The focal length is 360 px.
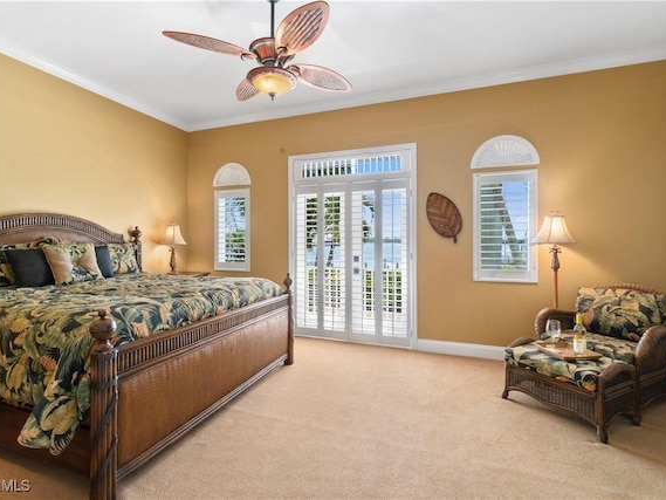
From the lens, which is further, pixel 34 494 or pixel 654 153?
pixel 654 153

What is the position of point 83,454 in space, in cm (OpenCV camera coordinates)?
(-125, 102, 178)

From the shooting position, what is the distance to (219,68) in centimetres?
374

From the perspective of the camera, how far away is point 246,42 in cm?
325

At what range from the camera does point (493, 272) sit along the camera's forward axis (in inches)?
157

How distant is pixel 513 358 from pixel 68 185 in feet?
15.3

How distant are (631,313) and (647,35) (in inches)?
94.8

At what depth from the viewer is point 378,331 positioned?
4.46 m

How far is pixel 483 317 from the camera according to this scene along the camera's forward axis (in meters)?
4.03

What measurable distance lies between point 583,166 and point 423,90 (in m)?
1.86

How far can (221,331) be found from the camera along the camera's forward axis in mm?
2648

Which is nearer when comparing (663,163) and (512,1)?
(512,1)

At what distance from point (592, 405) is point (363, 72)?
352 centimetres

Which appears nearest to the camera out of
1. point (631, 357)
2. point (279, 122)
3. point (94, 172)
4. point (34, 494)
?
point (34, 494)

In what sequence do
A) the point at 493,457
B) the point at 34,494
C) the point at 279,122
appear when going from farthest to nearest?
the point at 279,122
the point at 493,457
the point at 34,494

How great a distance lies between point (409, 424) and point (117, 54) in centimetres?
417

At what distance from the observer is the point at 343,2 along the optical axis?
2722 millimetres

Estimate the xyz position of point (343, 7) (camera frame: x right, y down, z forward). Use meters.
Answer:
(0.08, -1.85, 2.77)

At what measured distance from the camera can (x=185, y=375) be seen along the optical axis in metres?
2.26

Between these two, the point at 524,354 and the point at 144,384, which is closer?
the point at 144,384

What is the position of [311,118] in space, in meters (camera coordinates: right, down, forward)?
(-0.28, -1.73, 4.77)

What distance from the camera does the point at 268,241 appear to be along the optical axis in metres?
5.02

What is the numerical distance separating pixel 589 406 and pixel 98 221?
4991mm
